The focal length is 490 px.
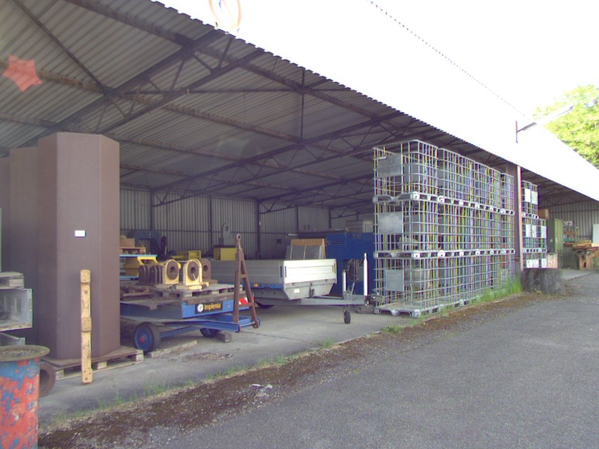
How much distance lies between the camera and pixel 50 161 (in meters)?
5.37

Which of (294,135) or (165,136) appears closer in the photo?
(165,136)

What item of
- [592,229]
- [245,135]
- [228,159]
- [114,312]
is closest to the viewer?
[114,312]

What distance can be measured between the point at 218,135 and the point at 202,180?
21.8ft

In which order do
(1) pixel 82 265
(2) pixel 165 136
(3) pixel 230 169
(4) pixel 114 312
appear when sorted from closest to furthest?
(1) pixel 82 265, (4) pixel 114 312, (2) pixel 165 136, (3) pixel 230 169

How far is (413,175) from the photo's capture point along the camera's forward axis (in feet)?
37.7

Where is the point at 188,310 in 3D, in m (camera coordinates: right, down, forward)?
(-1.48, 1.11, 6.38)

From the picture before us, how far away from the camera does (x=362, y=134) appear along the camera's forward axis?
58.6 ft

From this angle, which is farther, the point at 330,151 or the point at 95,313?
the point at 330,151

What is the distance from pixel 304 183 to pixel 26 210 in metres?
20.2

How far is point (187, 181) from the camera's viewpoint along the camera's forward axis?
72.2 ft

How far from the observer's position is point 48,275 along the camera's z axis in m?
5.40

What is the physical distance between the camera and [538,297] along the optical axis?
14.2m

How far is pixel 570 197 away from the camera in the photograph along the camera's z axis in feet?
131

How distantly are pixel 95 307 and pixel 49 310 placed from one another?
1.84 feet

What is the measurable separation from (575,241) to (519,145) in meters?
19.0

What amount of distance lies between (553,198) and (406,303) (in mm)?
34159

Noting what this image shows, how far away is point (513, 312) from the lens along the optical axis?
11.3m

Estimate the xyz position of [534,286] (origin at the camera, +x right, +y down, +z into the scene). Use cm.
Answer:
(702, 182, 1589)

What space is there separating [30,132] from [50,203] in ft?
30.8

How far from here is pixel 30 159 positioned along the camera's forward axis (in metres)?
5.97

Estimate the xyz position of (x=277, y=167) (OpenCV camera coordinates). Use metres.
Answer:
(-1.00, -2.37, 21.23)

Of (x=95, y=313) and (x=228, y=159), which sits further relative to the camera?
(x=228, y=159)
